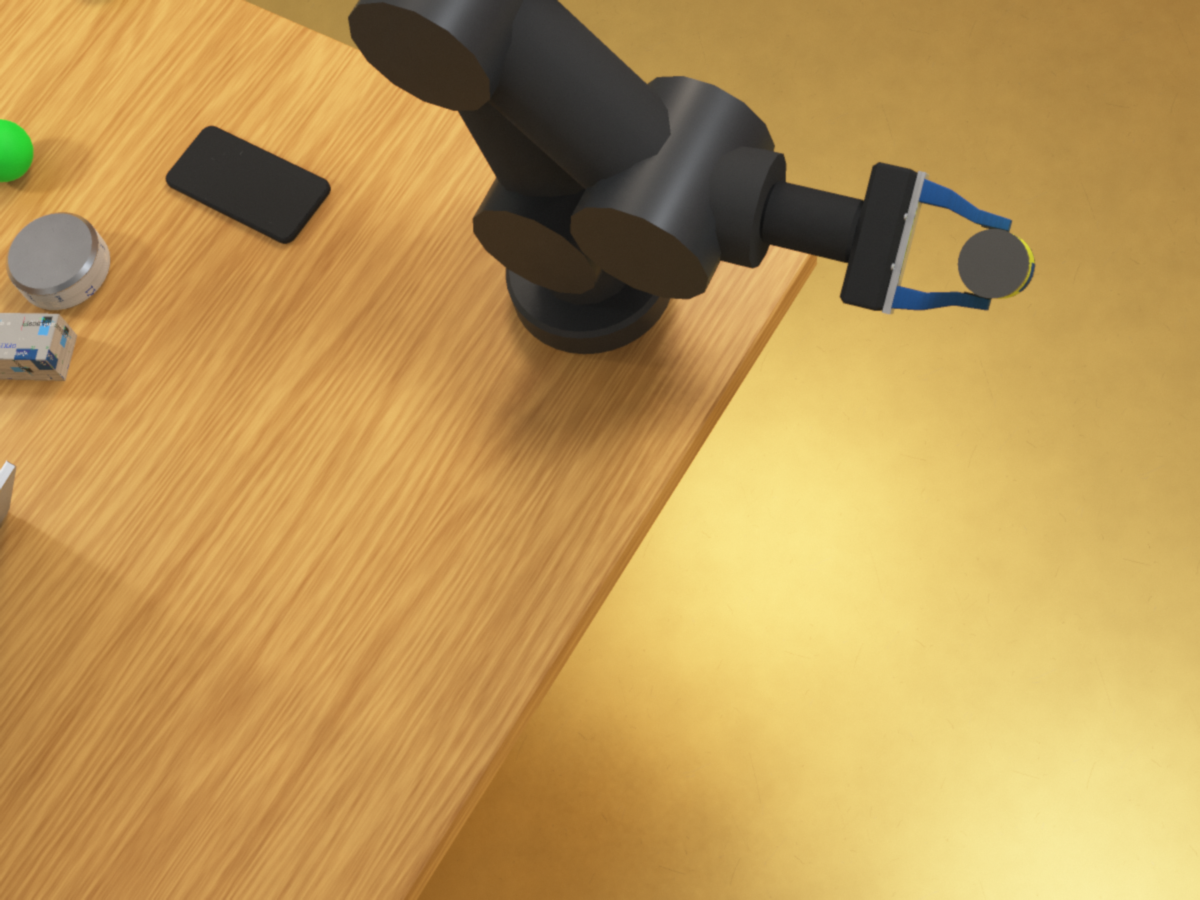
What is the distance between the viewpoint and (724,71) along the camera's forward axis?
249.8 centimetres

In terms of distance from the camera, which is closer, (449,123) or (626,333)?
(626,333)

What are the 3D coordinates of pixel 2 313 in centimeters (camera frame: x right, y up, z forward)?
(-51.4, 11.7, 150.1)

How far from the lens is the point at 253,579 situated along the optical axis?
139.9 centimetres

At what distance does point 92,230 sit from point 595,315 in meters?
0.464

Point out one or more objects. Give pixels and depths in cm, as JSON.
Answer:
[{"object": "bottle", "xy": [996, 264], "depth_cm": 110.8}, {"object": "phone", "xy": [248, 184], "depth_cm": 156.0}]

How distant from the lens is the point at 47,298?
59.77 inches

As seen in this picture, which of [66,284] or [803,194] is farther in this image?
[66,284]

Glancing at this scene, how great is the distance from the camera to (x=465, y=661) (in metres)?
1.342

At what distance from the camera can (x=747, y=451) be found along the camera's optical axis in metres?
2.236

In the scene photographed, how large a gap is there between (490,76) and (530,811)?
3.808 ft

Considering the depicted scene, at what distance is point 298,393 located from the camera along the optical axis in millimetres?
1468

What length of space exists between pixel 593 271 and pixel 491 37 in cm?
23.9

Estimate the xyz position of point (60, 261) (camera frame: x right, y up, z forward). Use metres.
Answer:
(-0.470, 0.164, 1.521)

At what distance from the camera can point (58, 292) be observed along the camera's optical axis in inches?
59.55

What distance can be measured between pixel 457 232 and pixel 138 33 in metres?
0.410

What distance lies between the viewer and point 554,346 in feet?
4.726

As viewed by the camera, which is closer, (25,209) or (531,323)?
(531,323)
